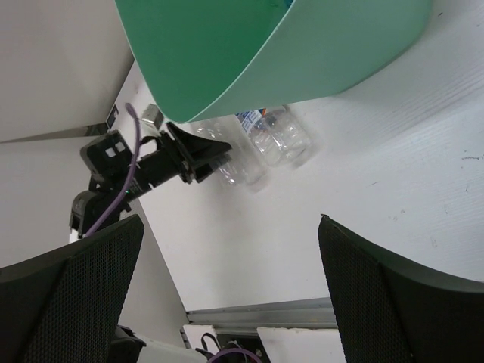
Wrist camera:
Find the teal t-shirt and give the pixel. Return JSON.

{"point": null}

Where's the bin near (x=302, y=53) relative to the claw, left or right? Return JSON.

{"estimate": "right"}

